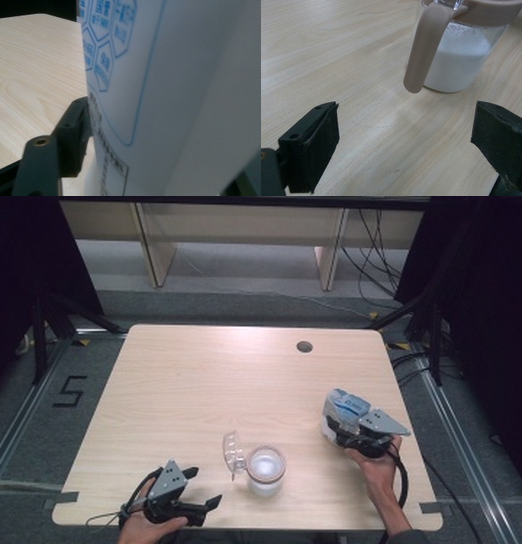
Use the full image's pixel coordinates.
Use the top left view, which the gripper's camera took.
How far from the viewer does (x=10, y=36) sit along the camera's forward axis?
419 millimetres

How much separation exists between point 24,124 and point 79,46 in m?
0.26

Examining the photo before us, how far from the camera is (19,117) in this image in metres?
0.20

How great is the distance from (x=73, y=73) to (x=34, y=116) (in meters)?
0.11

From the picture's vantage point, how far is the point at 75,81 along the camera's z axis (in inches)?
10.89

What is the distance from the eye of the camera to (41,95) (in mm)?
239

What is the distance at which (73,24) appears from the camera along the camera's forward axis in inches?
21.56

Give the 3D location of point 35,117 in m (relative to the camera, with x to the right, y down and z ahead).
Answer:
(-0.114, 0.023, 0.203)

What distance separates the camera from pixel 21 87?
250 millimetres

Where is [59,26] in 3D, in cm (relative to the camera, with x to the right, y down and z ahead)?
(-21.5, -21.5, 51.5)

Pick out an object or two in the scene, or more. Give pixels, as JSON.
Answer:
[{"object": "pouch", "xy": [171, 82]}]

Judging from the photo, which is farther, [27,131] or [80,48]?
[80,48]

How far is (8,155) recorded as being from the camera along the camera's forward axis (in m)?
0.16

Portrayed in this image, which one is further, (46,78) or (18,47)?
(18,47)

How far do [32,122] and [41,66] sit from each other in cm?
14.7

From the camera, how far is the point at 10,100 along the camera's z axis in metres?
0.23

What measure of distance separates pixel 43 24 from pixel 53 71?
1.058 ft

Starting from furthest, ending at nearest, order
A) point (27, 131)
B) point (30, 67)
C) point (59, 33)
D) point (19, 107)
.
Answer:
point (59, 33) → point (30, 67) → point (19, 107) → point (27, 131)
